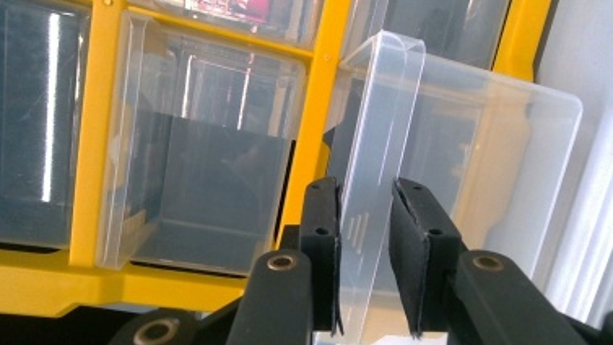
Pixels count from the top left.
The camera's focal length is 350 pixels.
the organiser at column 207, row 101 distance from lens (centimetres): 16.9
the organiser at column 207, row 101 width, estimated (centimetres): 8.0
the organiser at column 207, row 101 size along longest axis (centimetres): 11.5
